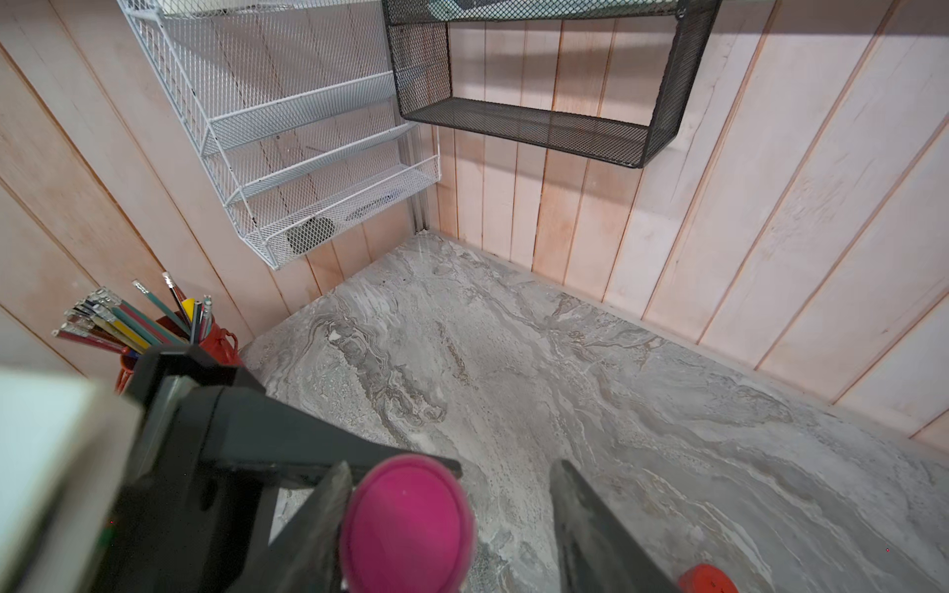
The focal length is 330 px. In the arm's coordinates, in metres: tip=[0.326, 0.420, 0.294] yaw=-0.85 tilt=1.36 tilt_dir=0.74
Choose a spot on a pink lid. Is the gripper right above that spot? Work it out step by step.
Pink lid: pixel (407, 540)
Where the gripper would land: (457, 481)
Gap right in the picture ~ -0.013 m
Gap up in the picture ~ -0.014 m
Picture right, in the arm's axes = (cos(yaw), sin(yaw)) = (cos(-0.85), sin(-0.85)) = (0.660, -0.751)
Picture up, in the arm's axes = (-sin(yaw), cos(yaw)) = (0.751, 0.660)
Move = gap right * picture right + gap up * picture up = -0.013 * (0.660, -0.751) + (-0.014) * (0.751, 0.660) = (-0.019, 0.001) m
New position = tip + move = (0.326, 0.420) + (-0.019, 0.001) = (0.307, 0.421) m
Distance to move = sqrt((-0.019)**2 + 0.001**2) = 0.019 m
Lined up (within 0.02 m)? 0.019 < 0.02, so yes
